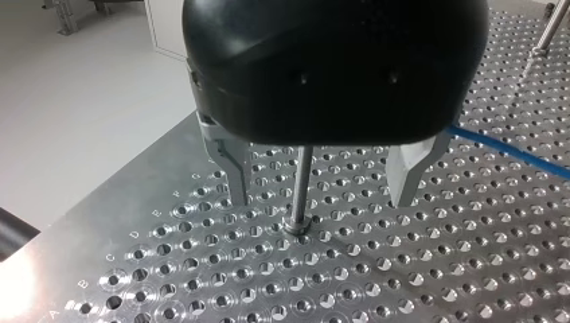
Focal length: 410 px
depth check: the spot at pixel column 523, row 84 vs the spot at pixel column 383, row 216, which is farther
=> the spot at pixel column 523, row 84
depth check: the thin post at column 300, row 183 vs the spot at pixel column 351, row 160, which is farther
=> the spot at pixel column 351, row 160
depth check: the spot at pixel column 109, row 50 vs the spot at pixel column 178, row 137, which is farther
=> the spot at pixel column 109, row 50
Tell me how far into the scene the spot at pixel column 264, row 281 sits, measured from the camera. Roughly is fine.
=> 9 inches
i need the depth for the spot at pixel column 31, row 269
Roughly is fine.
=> 9 inches
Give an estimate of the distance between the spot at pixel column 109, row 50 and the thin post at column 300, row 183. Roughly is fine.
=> 69 inches
